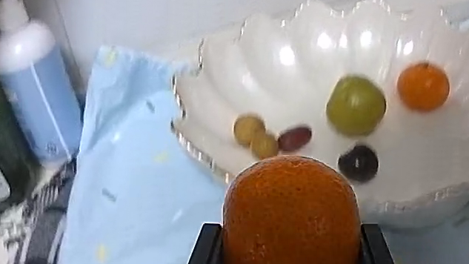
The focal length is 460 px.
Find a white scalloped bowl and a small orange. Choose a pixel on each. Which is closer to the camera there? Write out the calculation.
White scalloped bowl: pixel (276, 69), depth ~ 43.4 cm
Small orange: pixel (293, 219), depth ~ 10.5 cm
Depths: 10.5 < 43.4
Closer: small orange
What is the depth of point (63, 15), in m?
0.381
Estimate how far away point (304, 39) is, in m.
0.448
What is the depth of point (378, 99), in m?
0.357
